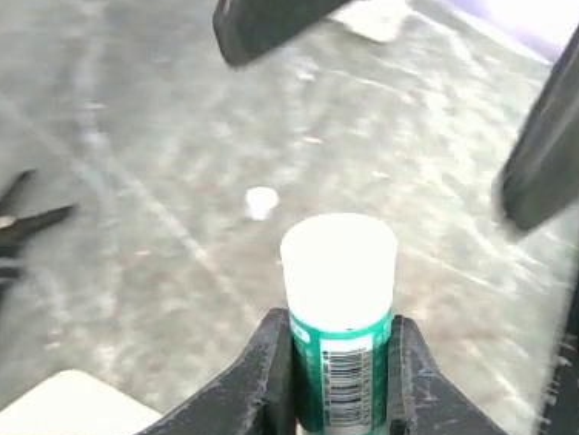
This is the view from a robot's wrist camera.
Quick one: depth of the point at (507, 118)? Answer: 696 mm
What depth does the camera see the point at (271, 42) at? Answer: 153 mm
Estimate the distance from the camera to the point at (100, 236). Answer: 529 mm
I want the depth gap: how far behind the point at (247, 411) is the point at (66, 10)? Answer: 537 mm
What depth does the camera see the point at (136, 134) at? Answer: 580 mm
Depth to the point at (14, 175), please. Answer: 537 mm
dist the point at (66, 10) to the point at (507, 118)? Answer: 441 mm
